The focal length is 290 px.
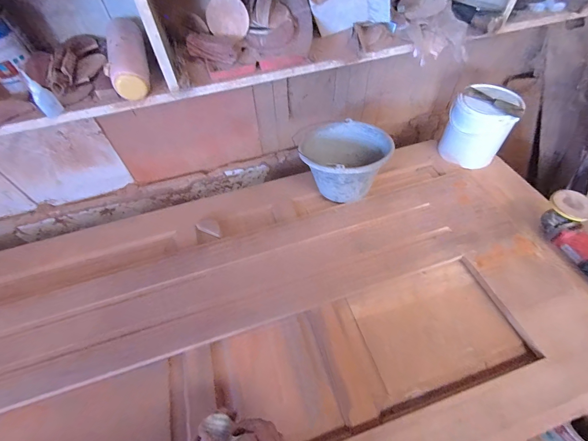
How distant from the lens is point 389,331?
676mm

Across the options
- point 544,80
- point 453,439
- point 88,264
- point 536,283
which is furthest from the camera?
point 544,80

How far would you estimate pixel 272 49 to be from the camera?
2.071ft

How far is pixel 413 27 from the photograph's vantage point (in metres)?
0.706

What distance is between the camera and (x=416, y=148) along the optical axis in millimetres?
1038

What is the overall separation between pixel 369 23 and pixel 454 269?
0.637 m

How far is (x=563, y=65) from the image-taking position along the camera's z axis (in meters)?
1.030

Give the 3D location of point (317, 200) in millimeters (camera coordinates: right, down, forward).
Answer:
(74, -61, 898)

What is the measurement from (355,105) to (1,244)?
136.7 cm

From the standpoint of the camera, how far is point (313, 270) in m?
0.759

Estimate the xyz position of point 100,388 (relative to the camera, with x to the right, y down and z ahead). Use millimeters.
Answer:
(-413, 360, 616)

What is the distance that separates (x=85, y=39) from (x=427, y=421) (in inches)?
42.28

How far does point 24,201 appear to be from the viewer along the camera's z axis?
0.955 metres

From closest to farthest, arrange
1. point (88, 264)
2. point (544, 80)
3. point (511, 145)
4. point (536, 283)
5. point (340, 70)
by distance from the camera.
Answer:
point (536, 283)
point (88, 264)
point (340, 70)
point (544, 80)
point (511, 145)

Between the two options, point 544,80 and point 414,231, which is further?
point 544,80

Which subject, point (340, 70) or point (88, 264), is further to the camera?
point (340, 70)

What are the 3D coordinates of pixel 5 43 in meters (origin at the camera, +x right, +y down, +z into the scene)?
(-0.553, -0.340, 0.553)

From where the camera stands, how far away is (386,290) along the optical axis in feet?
2.374

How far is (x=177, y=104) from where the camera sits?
92.4 centimetres

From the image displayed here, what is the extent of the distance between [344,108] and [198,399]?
3.319ft

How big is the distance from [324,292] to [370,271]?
132mm

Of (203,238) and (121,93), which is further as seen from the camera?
(203,238)

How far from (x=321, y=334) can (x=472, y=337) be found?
0.344 metres
